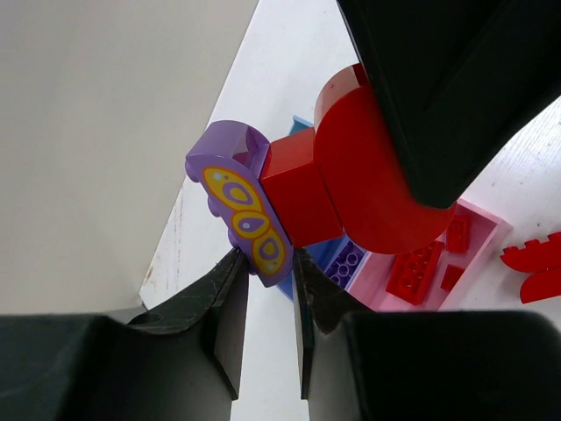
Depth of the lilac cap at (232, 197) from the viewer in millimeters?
119 mm.

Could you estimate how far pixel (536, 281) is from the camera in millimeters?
The depth is 258 mm.

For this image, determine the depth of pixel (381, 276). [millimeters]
344 mm or so.

